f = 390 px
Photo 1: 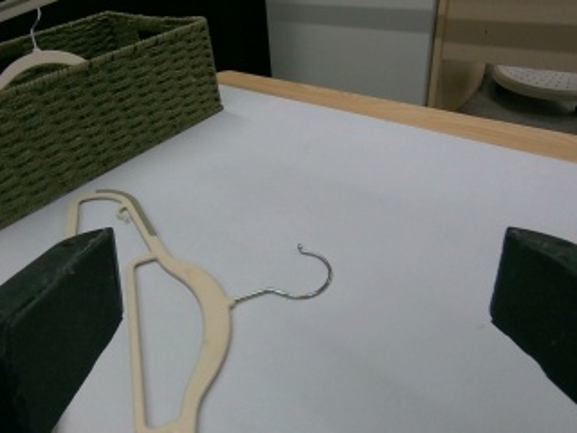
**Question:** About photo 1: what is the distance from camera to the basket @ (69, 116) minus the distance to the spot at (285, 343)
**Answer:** 5.6 inches

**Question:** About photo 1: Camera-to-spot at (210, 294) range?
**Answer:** 11.3 inches

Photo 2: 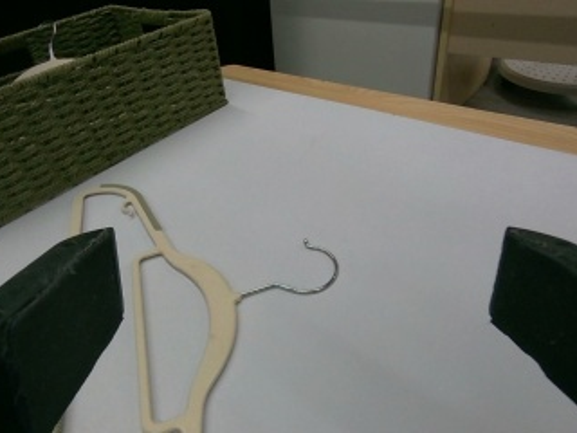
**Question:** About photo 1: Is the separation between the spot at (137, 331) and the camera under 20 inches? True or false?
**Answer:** True

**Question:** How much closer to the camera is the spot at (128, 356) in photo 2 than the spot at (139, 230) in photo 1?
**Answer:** 4.0 inches

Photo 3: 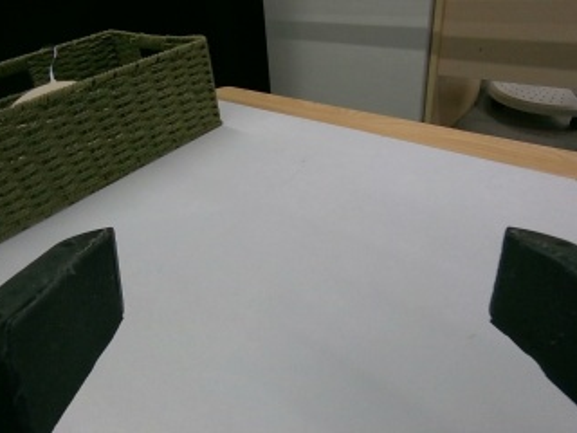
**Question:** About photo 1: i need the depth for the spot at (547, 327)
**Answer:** 3.1 inches

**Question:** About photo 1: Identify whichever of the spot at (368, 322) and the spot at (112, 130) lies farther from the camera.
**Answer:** The spot at (112, 130)

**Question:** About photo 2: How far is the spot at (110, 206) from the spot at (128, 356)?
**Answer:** 7.4 inches

